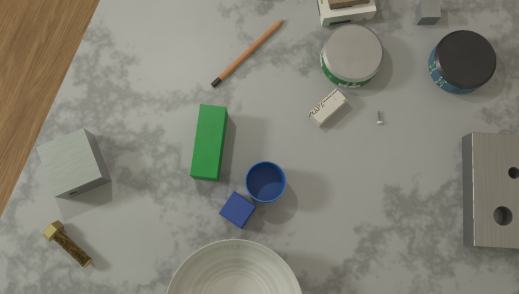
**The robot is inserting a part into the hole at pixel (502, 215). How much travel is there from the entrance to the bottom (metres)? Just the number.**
0.026

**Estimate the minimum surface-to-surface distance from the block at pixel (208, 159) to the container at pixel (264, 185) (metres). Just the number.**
0.037

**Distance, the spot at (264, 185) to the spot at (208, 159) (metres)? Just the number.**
0.088

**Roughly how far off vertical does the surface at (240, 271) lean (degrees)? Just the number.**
55

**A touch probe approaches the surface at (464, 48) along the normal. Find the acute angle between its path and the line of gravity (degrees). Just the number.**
0

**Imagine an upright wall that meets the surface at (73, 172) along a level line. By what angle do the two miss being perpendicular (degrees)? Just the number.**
0

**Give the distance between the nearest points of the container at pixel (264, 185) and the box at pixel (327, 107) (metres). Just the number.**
0.084

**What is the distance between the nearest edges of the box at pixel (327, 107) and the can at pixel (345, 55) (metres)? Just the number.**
0.010

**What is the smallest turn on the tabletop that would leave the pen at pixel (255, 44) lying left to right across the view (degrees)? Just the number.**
45

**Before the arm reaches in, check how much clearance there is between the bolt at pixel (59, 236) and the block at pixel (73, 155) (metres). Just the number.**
0.029

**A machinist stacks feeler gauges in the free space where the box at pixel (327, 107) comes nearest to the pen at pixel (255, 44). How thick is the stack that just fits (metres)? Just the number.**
0.121

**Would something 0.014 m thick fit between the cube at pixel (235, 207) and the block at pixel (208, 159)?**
yes

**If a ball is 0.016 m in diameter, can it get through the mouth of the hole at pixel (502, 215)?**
yes

